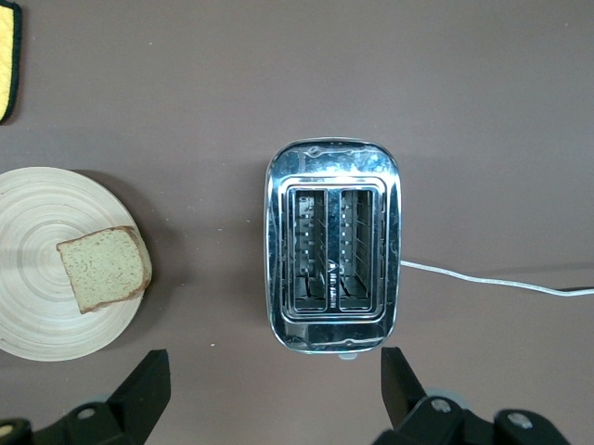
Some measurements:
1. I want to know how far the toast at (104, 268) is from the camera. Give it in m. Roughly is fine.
0.54
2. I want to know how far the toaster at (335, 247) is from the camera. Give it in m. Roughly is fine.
0.41
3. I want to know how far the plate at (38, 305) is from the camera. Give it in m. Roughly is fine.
0.57
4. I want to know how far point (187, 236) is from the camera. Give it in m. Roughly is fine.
0.58
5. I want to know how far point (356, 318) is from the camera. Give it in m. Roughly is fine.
0.42
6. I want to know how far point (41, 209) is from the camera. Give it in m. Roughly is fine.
0.55
